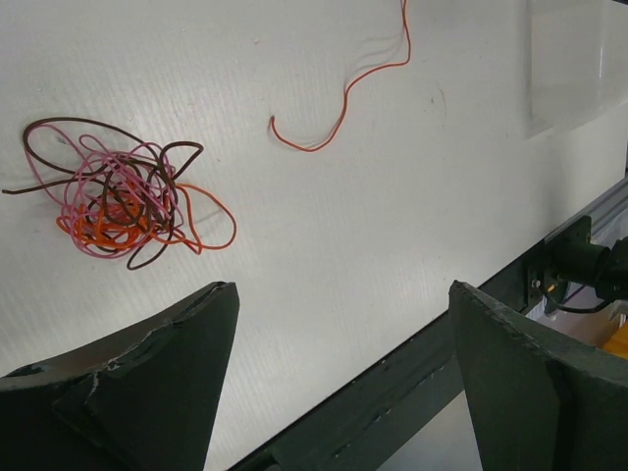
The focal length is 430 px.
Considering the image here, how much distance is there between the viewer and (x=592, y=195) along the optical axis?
649 millimetres

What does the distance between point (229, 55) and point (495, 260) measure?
0.396 m

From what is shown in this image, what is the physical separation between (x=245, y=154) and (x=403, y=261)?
19.7cm

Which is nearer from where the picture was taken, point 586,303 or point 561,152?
point 561,152

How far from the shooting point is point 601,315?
79.4 centimetres

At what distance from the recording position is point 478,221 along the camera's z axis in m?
0.475

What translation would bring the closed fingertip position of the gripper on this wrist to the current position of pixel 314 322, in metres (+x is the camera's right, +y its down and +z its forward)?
(-0.009, 0.054, 0.215)

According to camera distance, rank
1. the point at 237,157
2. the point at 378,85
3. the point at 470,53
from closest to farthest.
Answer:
1. the point at 237,157
2. the point at 378,85
3. the point at 470,53

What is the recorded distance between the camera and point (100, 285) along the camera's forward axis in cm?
26.1

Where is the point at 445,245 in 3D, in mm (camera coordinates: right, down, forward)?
(143, 11, 450)

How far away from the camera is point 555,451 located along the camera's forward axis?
7.1cm

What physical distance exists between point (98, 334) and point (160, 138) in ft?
0.406

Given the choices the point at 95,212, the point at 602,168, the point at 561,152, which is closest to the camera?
the point at 95,212

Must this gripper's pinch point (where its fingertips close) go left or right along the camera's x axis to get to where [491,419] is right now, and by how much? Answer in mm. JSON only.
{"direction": "right", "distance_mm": 35}

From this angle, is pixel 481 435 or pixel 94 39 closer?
pixel 481 435

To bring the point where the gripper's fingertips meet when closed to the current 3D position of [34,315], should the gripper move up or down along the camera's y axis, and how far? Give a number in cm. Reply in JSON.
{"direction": "down", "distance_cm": 2.4}

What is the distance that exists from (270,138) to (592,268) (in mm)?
495

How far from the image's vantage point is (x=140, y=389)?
0.276ft

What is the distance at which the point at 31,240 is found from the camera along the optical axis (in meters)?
0.237

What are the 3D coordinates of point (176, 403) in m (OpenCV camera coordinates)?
(-0.032, 0.039, 0.101)

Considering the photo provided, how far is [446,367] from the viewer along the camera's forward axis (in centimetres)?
50.1

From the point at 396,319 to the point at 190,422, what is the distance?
1.111 ft

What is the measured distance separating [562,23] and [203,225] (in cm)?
42.4

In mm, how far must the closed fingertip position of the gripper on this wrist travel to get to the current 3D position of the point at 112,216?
145

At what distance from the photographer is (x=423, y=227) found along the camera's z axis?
16.59 inches

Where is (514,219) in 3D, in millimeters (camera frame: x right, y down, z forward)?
(255, -21, 522)
